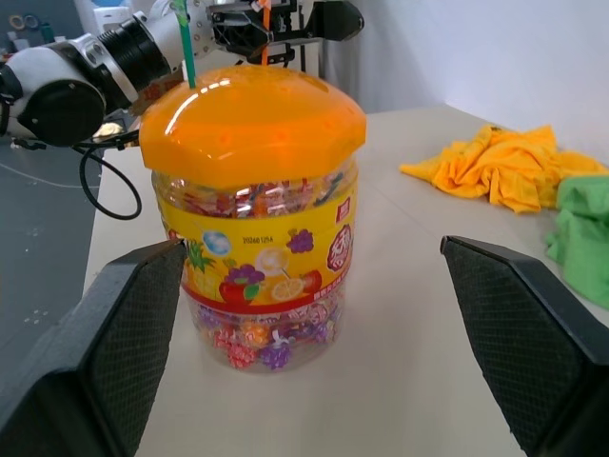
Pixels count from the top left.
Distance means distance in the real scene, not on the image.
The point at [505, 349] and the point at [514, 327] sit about 0.5 centimeters from each other.
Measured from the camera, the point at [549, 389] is 6.2 centimeters away.
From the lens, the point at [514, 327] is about 7.1 centimeters away.
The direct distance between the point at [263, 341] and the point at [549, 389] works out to 23.3 centimeters.
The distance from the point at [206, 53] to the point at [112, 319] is 35.7 centimeters.
